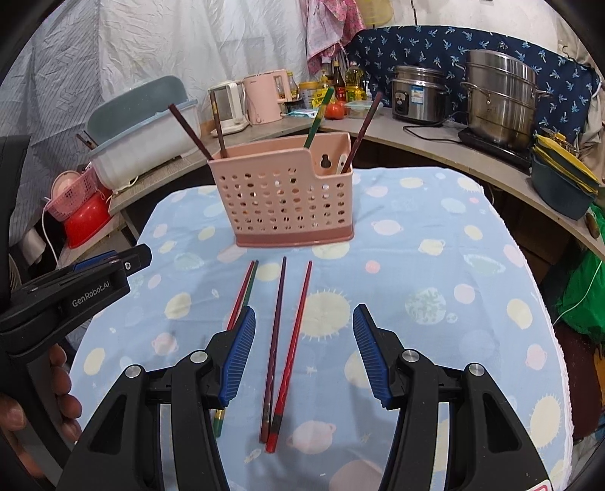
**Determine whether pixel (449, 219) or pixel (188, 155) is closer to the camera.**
pixel (449, 219)

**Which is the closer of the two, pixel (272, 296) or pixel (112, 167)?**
pixel (272, 296)

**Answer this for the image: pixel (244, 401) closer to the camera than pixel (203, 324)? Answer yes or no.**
yes

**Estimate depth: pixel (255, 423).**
17.6 centimetres

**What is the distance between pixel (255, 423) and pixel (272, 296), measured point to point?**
15.5 centimetres

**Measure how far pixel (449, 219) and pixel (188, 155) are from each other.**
76.9 centimetres

